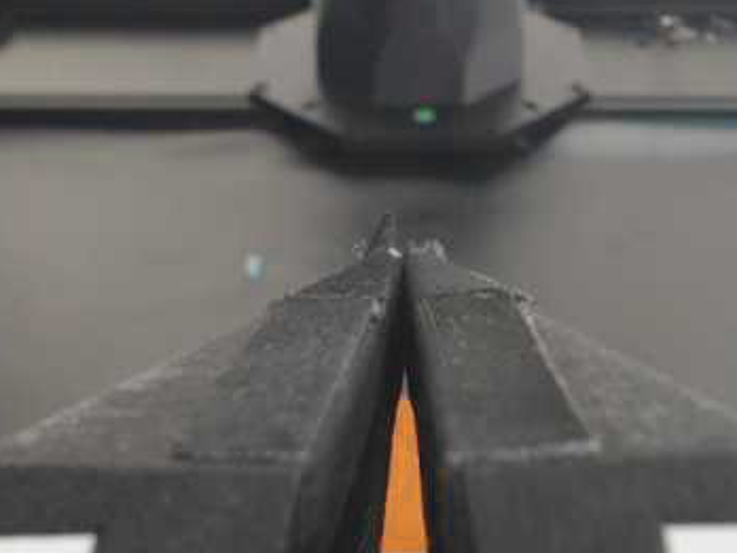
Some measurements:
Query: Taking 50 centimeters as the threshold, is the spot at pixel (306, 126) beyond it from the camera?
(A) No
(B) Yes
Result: (B)
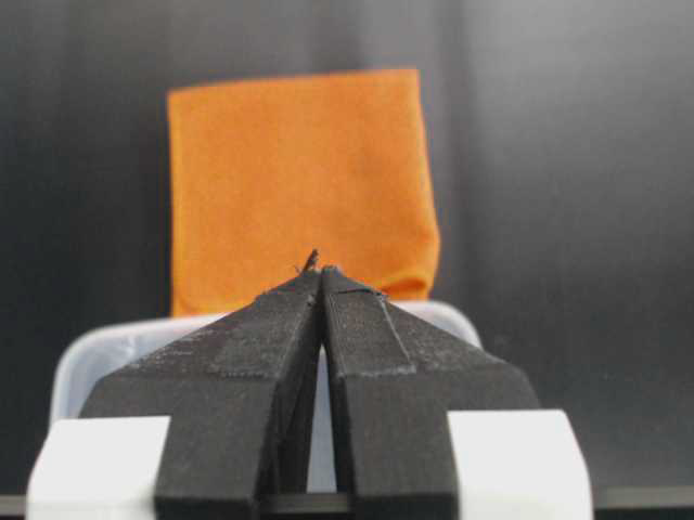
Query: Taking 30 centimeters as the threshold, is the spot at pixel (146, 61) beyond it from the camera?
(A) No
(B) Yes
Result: (B)
